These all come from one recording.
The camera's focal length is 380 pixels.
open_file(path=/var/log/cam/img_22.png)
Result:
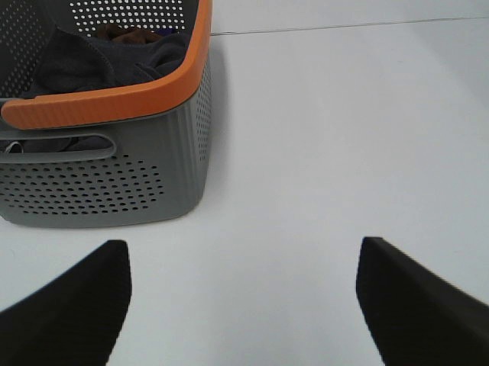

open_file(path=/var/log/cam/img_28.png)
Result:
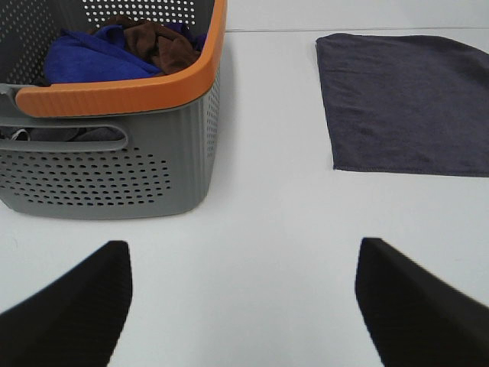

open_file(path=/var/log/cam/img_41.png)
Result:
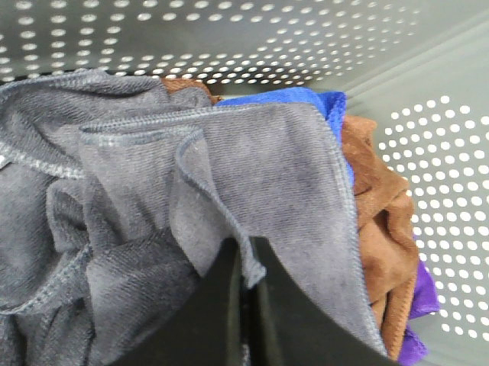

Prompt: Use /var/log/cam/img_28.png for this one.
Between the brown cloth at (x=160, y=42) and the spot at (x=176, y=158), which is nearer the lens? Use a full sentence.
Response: Between the spot at (x=176, y=158) and the brown cloth at (x=160, y=42), the one more in the foreground is the spot at (x=176, y=158).

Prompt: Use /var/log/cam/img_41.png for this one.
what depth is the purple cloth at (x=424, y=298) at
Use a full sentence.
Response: The purple cloth at (x=424, y=298) is at a depth of 280 mm.

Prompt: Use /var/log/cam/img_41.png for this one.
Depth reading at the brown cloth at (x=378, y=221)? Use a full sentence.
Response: The brown cloth at (x=378, y=221) lies at roughly 244 mm from the camera.

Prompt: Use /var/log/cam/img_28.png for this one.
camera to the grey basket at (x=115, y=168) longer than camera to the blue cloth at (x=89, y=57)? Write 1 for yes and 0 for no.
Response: 0

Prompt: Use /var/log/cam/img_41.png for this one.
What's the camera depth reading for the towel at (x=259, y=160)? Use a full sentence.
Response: The camera is separated from the towel at (x=259, y=160) by 213 mm.

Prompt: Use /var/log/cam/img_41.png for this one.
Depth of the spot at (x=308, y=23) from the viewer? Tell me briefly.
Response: The spot at (x=308, y=23) sits 185 mm from the camera.

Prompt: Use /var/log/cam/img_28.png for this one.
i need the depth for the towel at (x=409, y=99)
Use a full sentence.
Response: The distance between the lens and the towel at (x=409, y=99) is 579 mm.

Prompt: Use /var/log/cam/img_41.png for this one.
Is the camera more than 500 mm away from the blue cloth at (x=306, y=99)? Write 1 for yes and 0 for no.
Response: 0

